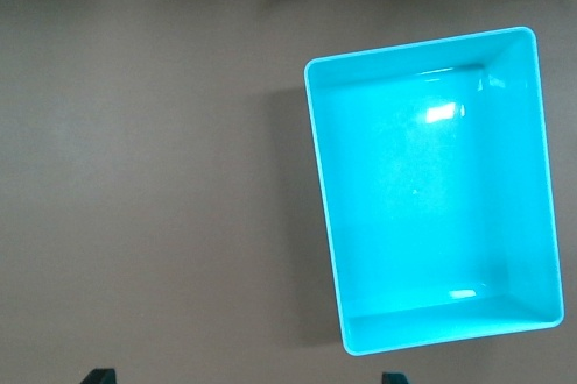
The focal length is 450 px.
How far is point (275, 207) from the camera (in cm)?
58.2
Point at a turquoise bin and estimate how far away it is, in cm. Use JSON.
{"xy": [431, 135], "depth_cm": 57.0}
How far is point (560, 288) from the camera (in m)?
0.471
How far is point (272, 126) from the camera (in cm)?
57.4
